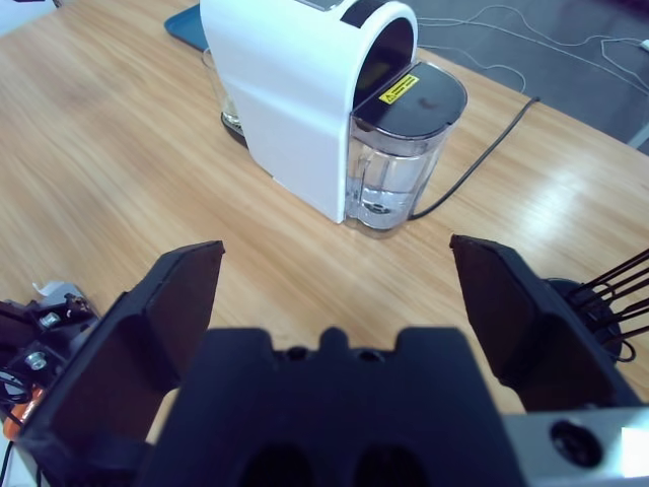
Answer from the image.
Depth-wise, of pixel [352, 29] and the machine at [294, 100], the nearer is pixel [352, 29].
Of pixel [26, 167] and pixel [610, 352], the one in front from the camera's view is pixel [610, 352].
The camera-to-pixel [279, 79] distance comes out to 27.8 cm.
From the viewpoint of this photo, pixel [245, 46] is 27.8 cm away.
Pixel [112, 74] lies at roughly 54.8 cm from the camera.
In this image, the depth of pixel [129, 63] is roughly 56.3 cm.
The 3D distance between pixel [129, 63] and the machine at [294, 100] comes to 50.3 cm.
